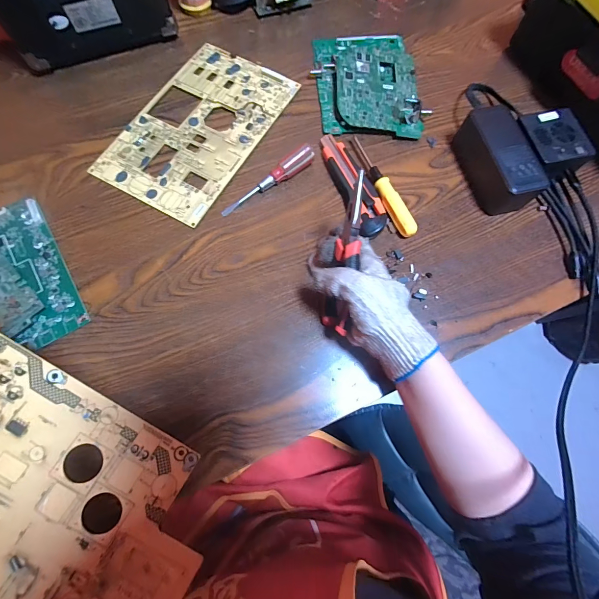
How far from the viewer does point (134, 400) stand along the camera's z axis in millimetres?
330

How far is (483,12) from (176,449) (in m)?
0.75

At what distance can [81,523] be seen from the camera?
19.9 cm

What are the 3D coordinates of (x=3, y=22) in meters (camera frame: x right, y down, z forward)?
(-0.355, -0.333, 0.370)

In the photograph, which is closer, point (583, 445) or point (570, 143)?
point (570, 143)

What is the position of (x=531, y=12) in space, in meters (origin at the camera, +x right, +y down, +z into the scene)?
(0.328, -0.405, 0.435)

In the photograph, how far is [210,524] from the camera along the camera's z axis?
479 mm

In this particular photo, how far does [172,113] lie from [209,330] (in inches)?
12.31

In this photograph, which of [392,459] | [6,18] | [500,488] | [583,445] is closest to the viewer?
[500,488]

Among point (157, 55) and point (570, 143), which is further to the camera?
point (157, 55)

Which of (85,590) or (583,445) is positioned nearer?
(85,590)

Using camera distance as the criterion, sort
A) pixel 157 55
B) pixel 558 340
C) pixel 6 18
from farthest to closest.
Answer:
1. pixel 558 340
2. pixel 157 55
3. pixel 6 18

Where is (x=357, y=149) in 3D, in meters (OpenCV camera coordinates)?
(0.077, -0.201, 0.413)

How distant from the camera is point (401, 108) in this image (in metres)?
0.43

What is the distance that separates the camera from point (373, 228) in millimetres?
376

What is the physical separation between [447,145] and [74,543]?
0.56 meters

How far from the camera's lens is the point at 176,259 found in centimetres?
37.0

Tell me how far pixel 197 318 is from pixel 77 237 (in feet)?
0.59

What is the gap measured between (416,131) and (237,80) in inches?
10.46

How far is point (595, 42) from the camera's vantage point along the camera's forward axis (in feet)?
1.27

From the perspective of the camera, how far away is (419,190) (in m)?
0.41

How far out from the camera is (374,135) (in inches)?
17.00

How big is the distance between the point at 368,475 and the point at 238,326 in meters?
0.31
